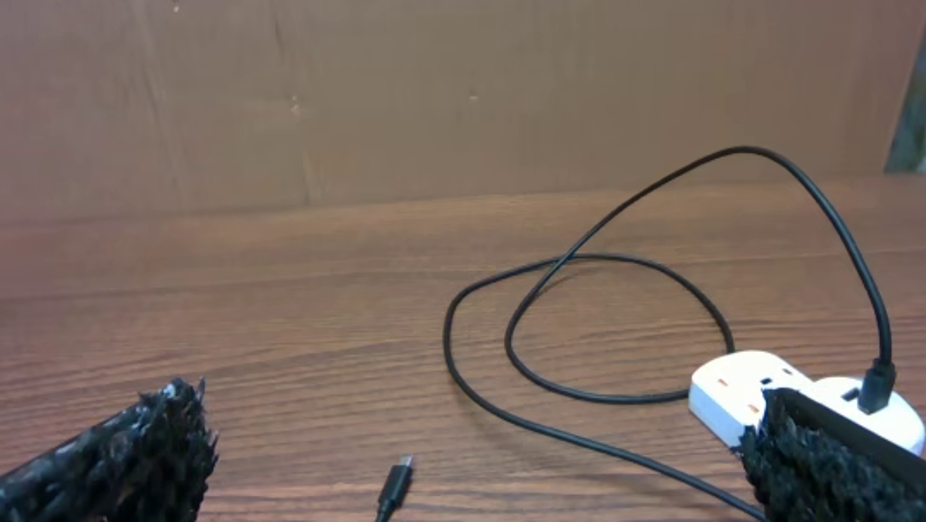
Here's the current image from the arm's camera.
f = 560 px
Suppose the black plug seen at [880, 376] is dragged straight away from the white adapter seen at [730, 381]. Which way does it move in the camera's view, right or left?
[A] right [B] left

[A]

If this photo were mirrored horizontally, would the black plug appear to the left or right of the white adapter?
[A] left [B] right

[A]

